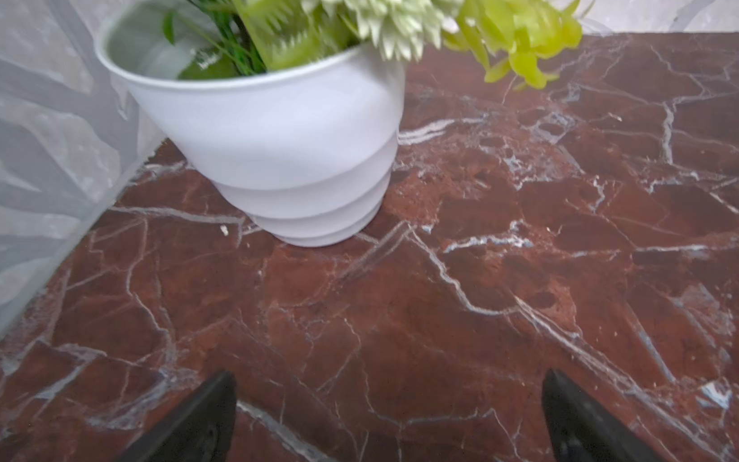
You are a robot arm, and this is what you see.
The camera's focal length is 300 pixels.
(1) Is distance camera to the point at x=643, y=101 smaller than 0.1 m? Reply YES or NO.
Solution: NO.
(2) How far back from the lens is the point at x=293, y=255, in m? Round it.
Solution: The z-distance from the camera to the point at x=293, y=255 is 0.20 m.
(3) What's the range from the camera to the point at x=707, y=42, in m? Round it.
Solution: The depth of the point at x=707, y=42 is 0.29 m.
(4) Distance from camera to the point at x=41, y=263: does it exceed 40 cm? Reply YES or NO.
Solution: NO.
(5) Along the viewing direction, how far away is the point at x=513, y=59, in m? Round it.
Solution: Along the camera's viewing axis, the point at x=513, y=59 is 0.12 m out.
